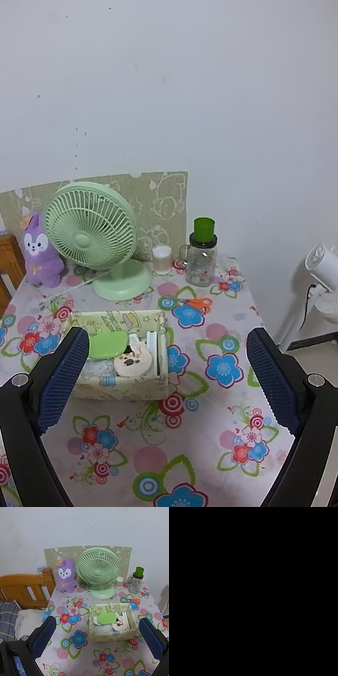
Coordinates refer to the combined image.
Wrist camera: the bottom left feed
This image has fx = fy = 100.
[request] Who's farther from the camera here, the floral tablecloth at pixel <89, 662> or the round cream compact at pixel <119, 625>?
[reply] The round cream compact.
[request] Actual length of the green oval case at pixel <106, 617>, please. (in mm) Roughly is fine.
[reply] 93 mm.
[request] Tell me the distance from the camera to the green lid at pixel <139, 571>. (in mm) Roughly is fine.
[reply] 571 mm.
[request] What is the depth value of the small cotton swab tub at pixel <119, 582>, in mm? Roughly is fine.
[reply] 682 mm.
[request] How far from the purple plush bunny at pixel <65, 575> is the round cream compact at pixel <119, 625>, in mm? Roughly is fine.
[reply] 437 mm.
